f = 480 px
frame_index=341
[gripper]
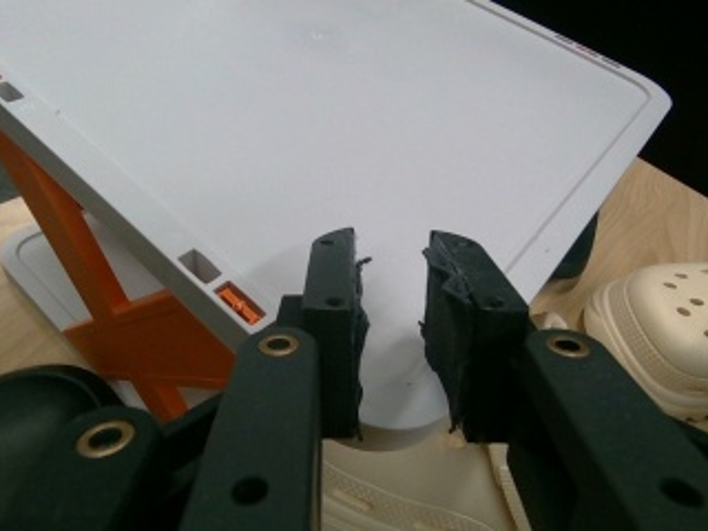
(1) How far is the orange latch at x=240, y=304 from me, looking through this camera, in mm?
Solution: 92
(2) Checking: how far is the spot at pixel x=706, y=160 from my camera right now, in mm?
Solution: 764
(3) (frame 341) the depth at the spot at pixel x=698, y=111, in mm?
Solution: 749
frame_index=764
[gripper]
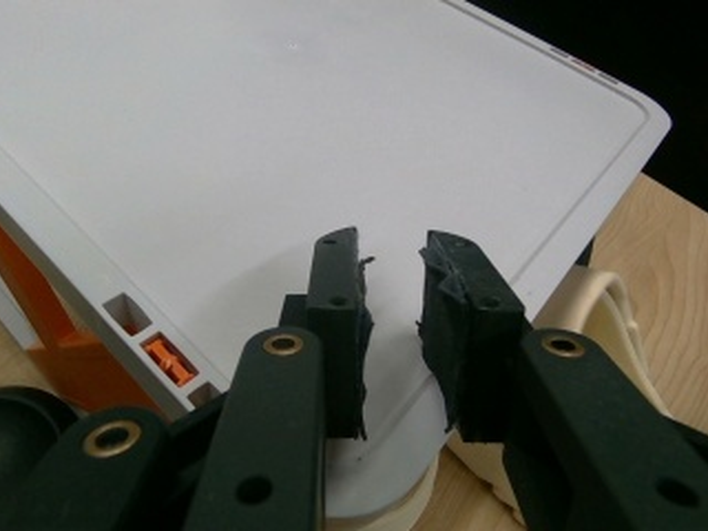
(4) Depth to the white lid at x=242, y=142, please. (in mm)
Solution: 136
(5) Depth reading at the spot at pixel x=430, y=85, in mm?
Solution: 191
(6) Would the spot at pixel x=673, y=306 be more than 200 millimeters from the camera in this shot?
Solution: yep
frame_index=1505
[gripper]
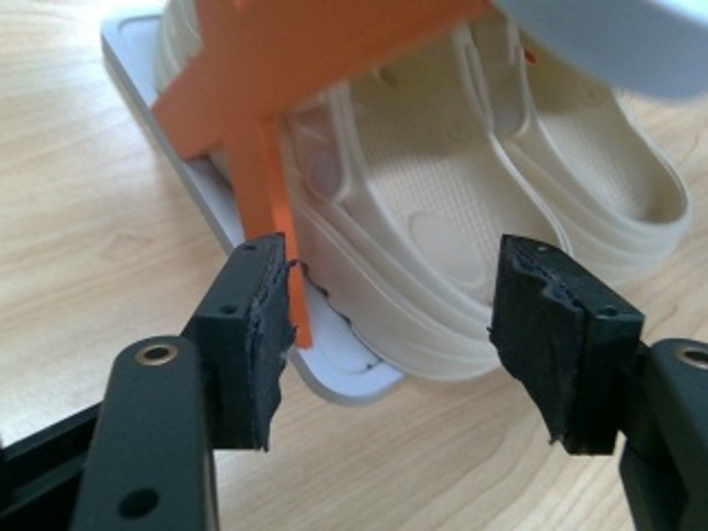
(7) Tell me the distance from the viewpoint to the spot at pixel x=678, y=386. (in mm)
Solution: 63
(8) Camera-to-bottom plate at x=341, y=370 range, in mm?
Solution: 197
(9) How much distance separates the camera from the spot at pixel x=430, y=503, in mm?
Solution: 189
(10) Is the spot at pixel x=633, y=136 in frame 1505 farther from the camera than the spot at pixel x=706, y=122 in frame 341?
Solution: nope
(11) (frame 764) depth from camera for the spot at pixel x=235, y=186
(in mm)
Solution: 119
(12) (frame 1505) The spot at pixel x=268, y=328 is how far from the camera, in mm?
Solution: 87
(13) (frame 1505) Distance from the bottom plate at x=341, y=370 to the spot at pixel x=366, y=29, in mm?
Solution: 134
